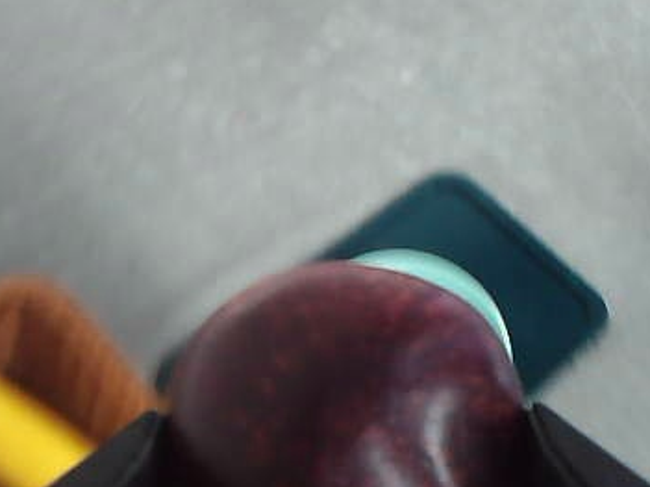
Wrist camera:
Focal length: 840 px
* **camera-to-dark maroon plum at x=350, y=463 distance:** 102 millimeters
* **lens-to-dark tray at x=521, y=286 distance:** 567 millimeters
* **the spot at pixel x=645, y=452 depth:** 517 millimeters
